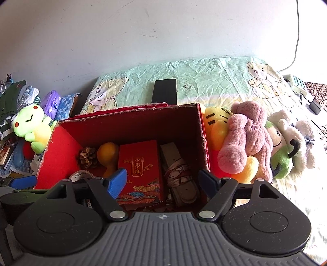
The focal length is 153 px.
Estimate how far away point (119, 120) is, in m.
0.271
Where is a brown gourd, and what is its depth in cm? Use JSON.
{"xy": [108, 156], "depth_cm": 30.1}
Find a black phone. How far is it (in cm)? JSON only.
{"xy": [165, 91], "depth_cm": 45.6}
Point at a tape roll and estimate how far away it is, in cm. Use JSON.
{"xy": [80, 176], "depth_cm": 28.5}
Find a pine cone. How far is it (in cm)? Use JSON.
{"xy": [88, 157], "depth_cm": 32.0}
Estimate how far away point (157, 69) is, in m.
0.561
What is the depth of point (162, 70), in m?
0.553
